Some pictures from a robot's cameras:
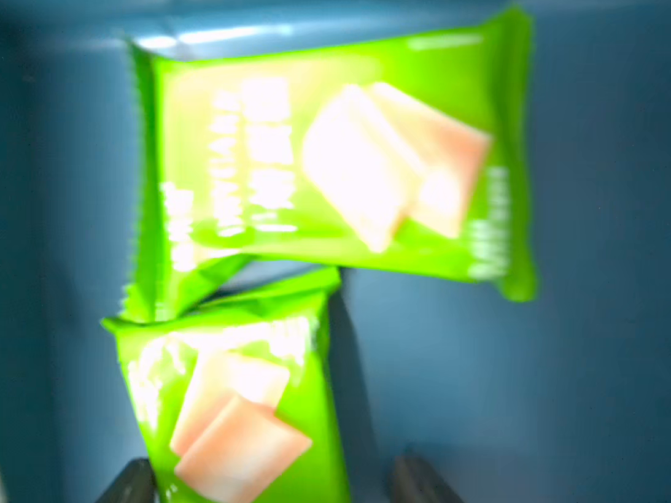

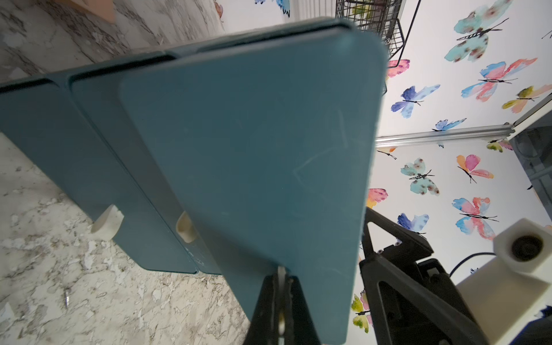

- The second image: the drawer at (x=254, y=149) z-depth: 6.2 cm
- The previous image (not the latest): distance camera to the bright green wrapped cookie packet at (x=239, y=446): 8.0 cm
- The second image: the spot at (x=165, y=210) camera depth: 15.2 cm
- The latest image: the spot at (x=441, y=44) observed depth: 49.0 cm
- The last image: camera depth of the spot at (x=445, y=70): 55.1 cm
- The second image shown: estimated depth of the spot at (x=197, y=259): 19.1 cm
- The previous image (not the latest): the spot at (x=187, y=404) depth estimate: 7.9 cm
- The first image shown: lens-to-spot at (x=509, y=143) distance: 8.6 cm
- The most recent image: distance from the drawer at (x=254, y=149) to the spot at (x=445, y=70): 74.1 cm
